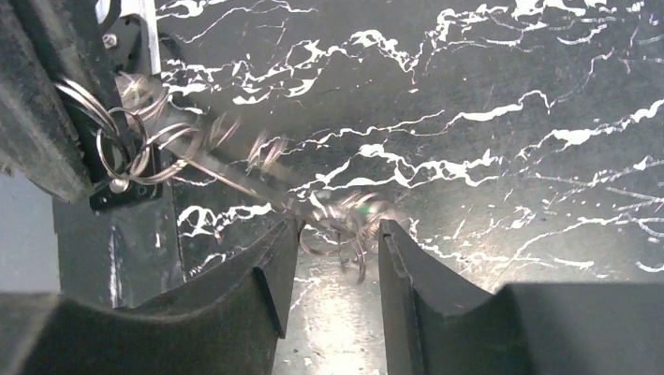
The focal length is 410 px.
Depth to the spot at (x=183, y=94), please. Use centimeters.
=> 39.7 cm
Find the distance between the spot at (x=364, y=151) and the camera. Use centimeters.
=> 34.7 cm
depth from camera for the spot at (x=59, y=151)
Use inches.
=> 3.7 in
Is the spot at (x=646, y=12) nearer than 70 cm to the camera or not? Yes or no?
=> Yes
